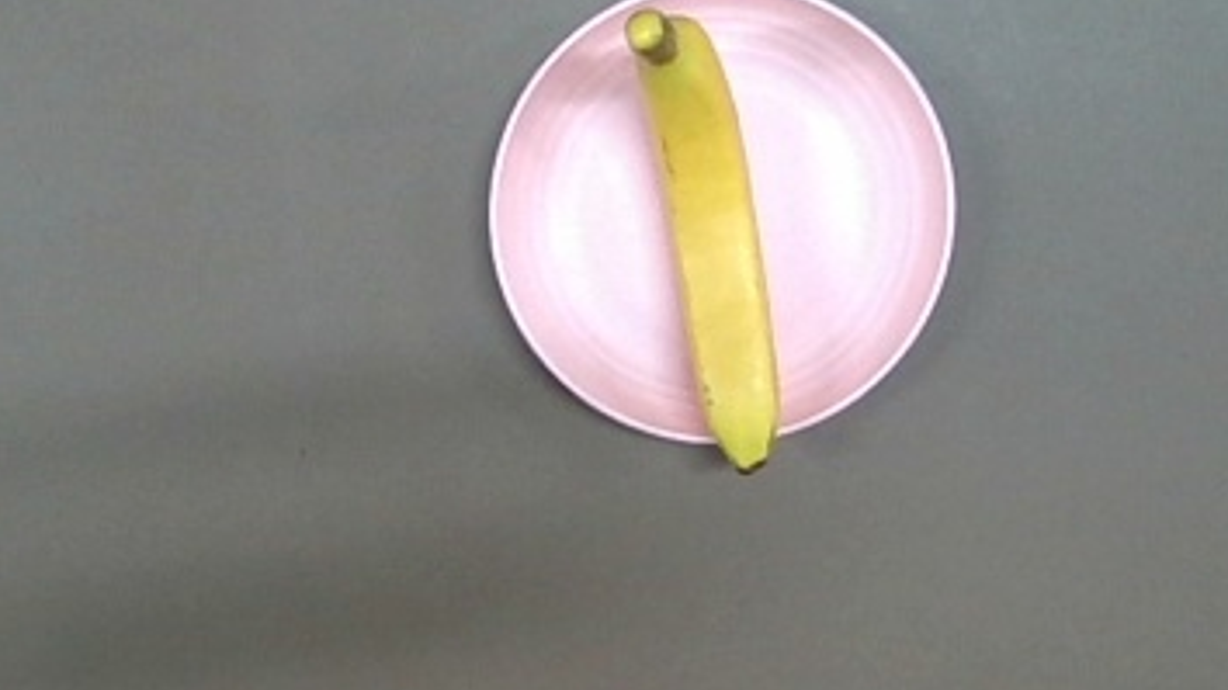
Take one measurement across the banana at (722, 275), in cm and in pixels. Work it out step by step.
Real size ≈ 18.3 cm
Edge pixels: (670, 20), (760, 461)
Apparent size = √((760 − 670)² + (461 − 20)²) = 450 px
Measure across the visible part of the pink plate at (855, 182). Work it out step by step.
Real size ≈ 19.6 cm
Edge pixels: (490, 209), (952, 209)
Apparent size = 952 − 490 = 462 px
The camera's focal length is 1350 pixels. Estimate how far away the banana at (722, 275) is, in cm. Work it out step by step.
Depth = focal length × real size ÷ apparent size = 1350 × 18.3 ÷ 450 = 54.9 cm
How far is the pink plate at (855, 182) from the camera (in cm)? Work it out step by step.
Depth = focal length × real size ÷ apparent size = 1350 × 19.6 ÷ 462 = 57.3 cm
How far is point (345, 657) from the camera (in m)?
0.629
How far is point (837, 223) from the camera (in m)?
0.579
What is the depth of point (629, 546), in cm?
61.5
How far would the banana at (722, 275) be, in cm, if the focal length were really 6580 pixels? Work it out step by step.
Depth = focal length × real size ÷ apparent size = 6580 × 18.3 ÷ 450 = 267.6 cm
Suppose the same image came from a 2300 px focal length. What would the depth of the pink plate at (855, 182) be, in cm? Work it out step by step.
Depth = focal length × real size ÷ apparent size = 2300 × 19.6 ÷ 462 = 97.6 cm
